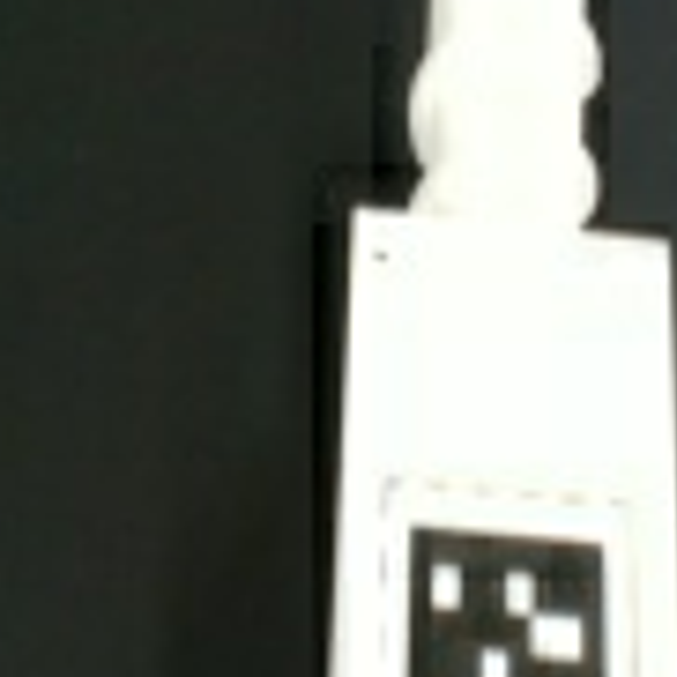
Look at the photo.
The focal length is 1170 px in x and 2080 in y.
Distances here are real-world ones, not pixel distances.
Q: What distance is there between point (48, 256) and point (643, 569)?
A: 3.6 inches
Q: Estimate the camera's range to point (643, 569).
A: 4.6 inches
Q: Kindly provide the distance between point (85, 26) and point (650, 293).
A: 3.7 inches
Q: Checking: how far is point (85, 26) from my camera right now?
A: 7.3 inches
